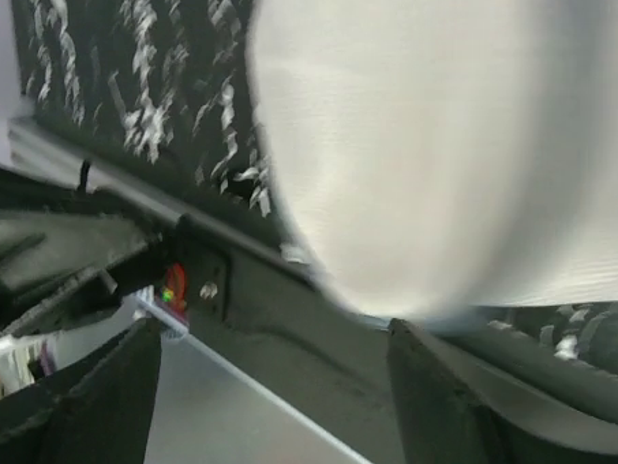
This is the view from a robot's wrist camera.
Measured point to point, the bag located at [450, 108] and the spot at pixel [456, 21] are 2.7 centimetres apart.
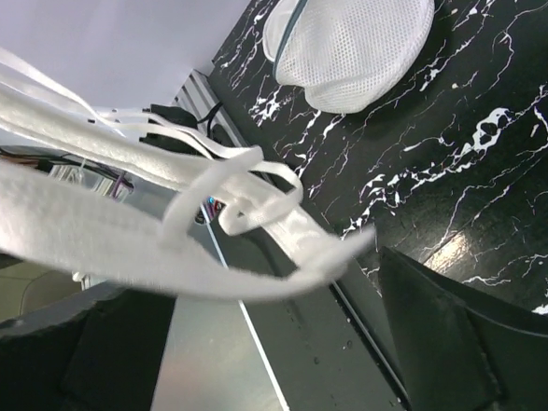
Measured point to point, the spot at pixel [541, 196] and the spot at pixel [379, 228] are 14.5 centimetres apart.
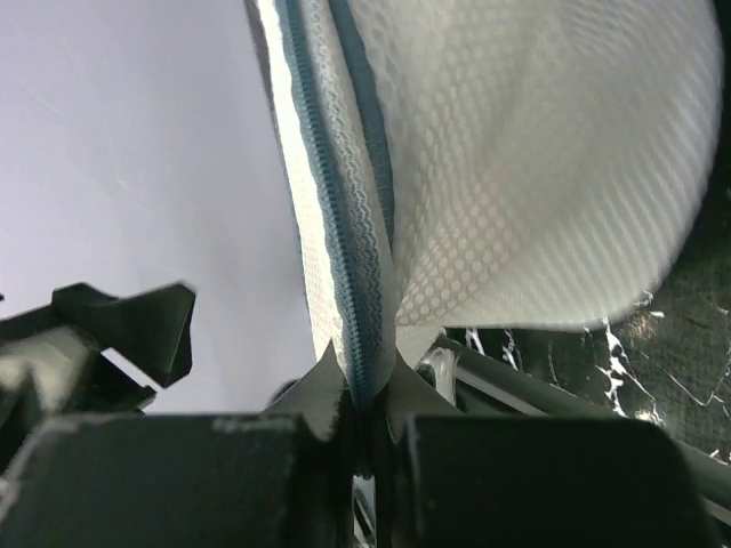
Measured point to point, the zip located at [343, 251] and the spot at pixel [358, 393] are 2.9 centimetres apart.
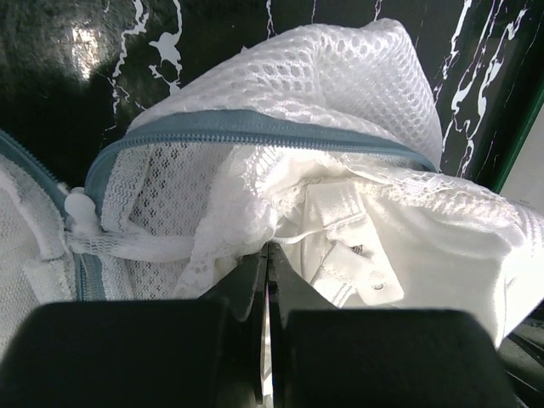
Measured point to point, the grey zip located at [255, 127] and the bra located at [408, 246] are 8.3 centimetres apart.
